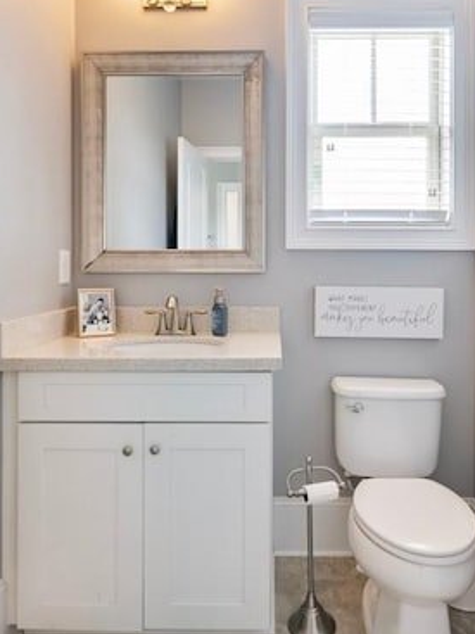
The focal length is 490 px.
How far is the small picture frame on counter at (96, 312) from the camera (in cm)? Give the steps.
Opposite edges: (96, 287), (96, 336)
Real size ≈ 18.4 cm
Size in pixels = 336 - 287 = 49 px
Distance = focal length × real size / size in pixels = 490 × 18.4 / 49 = 184.0 cm
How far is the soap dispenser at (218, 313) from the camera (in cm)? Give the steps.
Opposite edges: (219, 288), (219, 337)
Real size ≈ 18.4 cm
Size in pixels = 337 - 288 = 49 px
Distance = focal length × real size / size in pixels = 490 × 18.4 / 49 = 184.0 cm
